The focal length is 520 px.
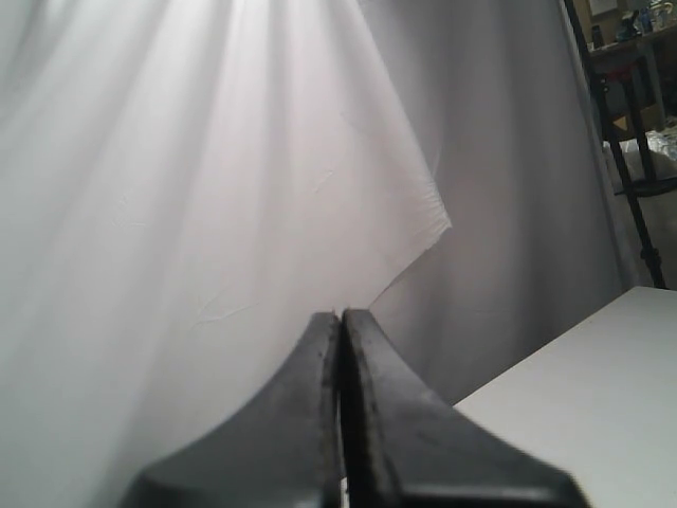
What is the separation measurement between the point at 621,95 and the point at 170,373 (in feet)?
11.494

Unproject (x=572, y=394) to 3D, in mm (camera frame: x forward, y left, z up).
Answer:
(676, -304, -211)

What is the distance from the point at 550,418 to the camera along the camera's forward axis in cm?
64.6

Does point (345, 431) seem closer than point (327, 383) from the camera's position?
No

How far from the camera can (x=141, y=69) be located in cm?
81.9

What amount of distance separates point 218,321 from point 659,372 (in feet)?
1.957

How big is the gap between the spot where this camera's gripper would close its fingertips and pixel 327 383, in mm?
37

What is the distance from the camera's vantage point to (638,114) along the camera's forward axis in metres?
3.241

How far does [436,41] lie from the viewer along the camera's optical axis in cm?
93.2

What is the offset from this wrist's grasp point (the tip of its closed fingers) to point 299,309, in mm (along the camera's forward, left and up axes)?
(706, 60, -94)

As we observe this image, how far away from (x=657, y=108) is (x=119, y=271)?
3697 mm

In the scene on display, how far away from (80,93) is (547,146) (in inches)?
32.83

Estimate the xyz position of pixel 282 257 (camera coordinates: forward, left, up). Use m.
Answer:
(0.823, 0.085, -0.043)

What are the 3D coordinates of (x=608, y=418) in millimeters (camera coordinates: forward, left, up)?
(615, -318, -220)

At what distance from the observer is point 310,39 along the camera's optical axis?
2.776 ft

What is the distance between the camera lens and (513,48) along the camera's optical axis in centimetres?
99.3

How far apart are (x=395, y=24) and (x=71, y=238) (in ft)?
2.038

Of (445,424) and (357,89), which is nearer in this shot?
(445,424)

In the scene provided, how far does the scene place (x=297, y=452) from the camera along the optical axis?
0.201 feet

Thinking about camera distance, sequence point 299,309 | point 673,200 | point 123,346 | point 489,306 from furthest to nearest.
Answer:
point 673,200 → point 489,306 → point 299,309 → point 123,346

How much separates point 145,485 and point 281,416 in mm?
23

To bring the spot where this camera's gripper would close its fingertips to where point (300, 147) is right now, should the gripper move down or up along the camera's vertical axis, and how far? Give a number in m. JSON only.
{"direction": "up", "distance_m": 0.166}

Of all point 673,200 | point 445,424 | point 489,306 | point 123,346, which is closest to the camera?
point 445,424

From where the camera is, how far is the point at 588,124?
1064 mm

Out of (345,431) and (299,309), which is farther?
(299,309)

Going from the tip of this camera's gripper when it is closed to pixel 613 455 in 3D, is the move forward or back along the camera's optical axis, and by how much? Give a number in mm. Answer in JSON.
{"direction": "forward", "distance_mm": 442}

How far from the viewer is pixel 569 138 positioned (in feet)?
3.432
